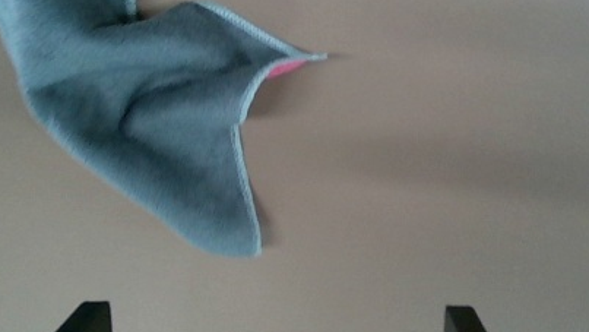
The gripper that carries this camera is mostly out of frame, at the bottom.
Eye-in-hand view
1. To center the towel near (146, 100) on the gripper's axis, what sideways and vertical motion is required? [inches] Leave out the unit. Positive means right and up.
(-3.9, 1.7)
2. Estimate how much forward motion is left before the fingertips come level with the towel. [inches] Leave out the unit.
8.0
